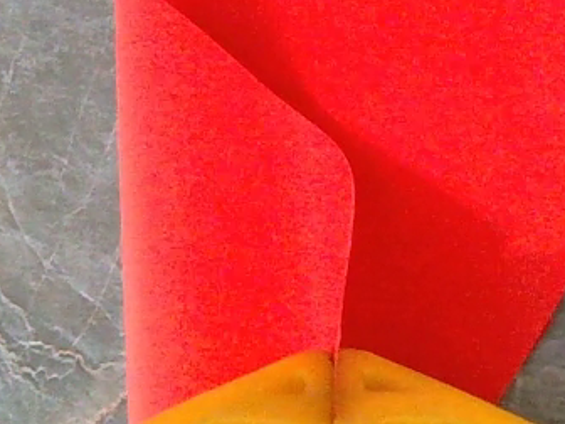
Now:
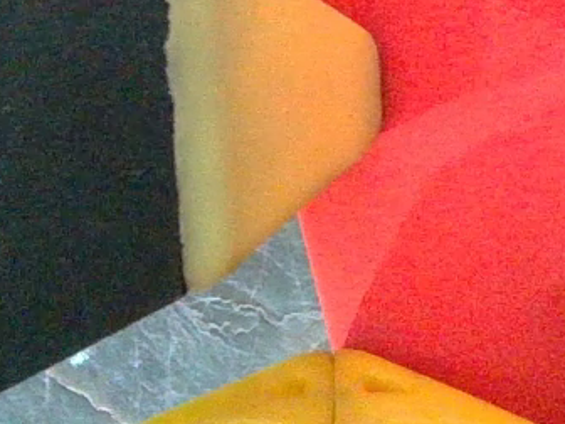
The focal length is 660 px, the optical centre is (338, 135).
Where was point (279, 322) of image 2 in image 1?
[95, 370]
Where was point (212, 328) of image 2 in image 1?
[25, 372]
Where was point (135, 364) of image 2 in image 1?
out of view
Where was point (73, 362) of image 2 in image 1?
out of view
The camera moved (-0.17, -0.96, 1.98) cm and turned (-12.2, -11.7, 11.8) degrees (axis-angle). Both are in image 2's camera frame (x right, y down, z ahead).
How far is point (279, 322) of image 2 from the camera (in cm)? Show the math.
Match in image 1: (95, 370)
Lens distortion: small
Without the rotation = (95, 370) rotated by (12.2, 11.7, -11.8) degrees = (281, 241)
Disparity in y = 241 - 322 = -81 px
Pixels from centre = 241 - 135 = 106 px
Depth = (focal length * move down - pixels from centre * move ahead) / disparity = (660 * (-0.96) - 106 * 1.98) / (-81) = (-633.6 - 209.88) / (-81) = -843.48 / (-81) = 10.4 cm
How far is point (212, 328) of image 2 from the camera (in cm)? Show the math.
Match in image 1: (25, 372)
Lens distortion: small
Without the rotation = (25, 372) rotated by (12.2, 11.7, -11.8) degrees = (223, 252)
Disparity in y = 252 - 328 = -76 px
Pixels from centre = 252 - 135 = 117 px
Depth = (focal length * move down - pixels from centre * move ahead) / disparity = (660 * (-0.96) - 117 * 1.98) / (-76) = (-633.6 - 231.66) / (-76) = -865.26 / (-76) = 11.4 cm
